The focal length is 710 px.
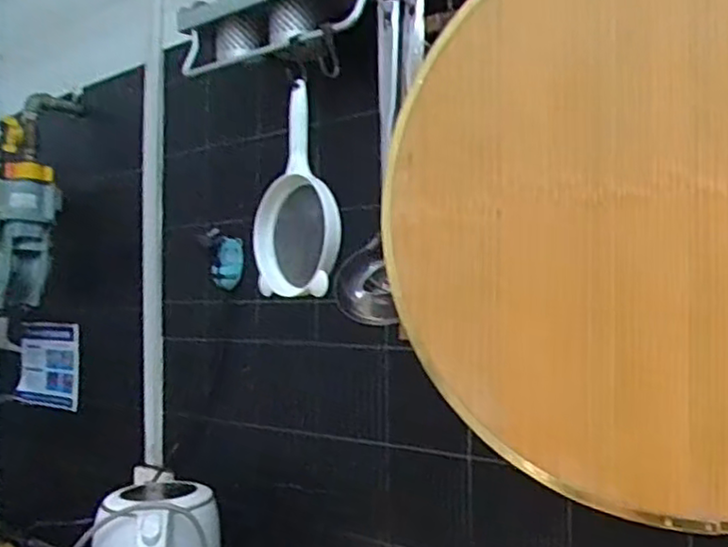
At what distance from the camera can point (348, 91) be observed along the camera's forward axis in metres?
0.694

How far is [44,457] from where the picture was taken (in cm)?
132.3

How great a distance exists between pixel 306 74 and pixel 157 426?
25.07 inches

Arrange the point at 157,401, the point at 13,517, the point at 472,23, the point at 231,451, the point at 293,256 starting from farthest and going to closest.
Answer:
the point at 13,517, the point at 157,401, the point at 231,451, the point at 293,256, the point at 472,23

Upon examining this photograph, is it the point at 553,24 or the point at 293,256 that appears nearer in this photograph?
the point at 553,24

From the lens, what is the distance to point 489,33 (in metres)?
0.574

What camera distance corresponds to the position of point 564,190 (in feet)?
1.771

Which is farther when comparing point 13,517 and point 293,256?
point 13,517

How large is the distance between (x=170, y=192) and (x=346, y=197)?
0.532m

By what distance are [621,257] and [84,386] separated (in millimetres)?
1118

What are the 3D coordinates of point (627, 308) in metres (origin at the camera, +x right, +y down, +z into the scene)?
(0.193, 0.026, 0.520)

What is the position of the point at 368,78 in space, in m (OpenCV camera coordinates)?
(0.004, -0.188, 0.684)

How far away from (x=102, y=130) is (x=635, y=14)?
1.078 m

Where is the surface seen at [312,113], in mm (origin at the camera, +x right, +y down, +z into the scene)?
(-52, -160, 711)

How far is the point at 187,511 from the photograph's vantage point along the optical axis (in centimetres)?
80.5

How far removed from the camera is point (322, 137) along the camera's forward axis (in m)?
0.705

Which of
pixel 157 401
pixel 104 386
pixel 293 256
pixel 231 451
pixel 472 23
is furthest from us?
pixel 104 386

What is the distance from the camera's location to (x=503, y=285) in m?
0.560

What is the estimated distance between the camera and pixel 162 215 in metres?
1.122

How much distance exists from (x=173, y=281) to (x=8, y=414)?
55.1cm

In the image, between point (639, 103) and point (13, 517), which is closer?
point (639, 103)

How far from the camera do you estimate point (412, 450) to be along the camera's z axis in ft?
2.535

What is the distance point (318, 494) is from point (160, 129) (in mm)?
611
